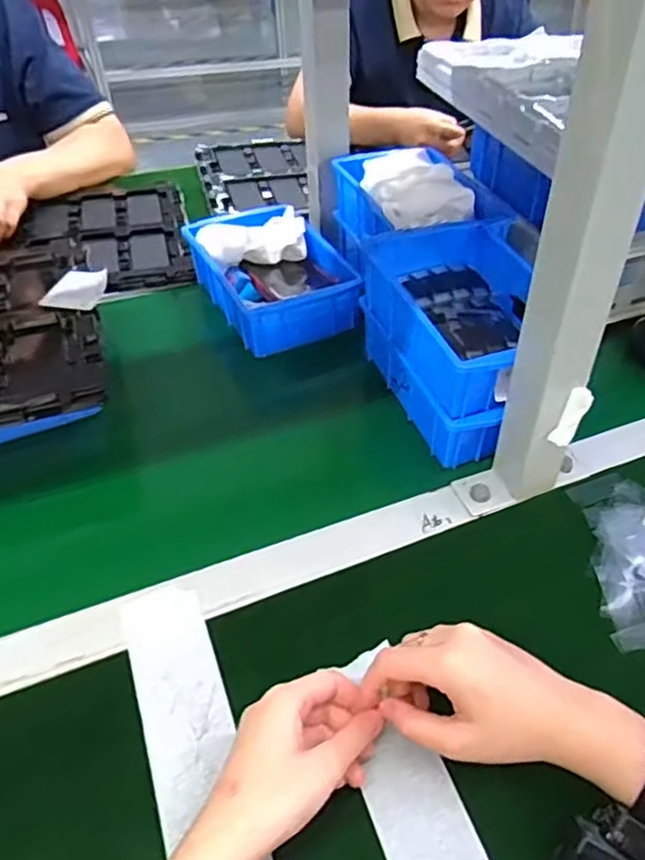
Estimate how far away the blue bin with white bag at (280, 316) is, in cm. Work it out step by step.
Edge pixels: (210, 300), (343, 257)
True size ≈ 15.7 cm
Size in pixels = sqrt((343 - 210)^2 + (300 - 257)^2) = 140 px
Focal length ≈ 650 px
Distance from the camera = focal length * true size / size in pixels = 650 * 15.7 / 140 = 72.9 cm
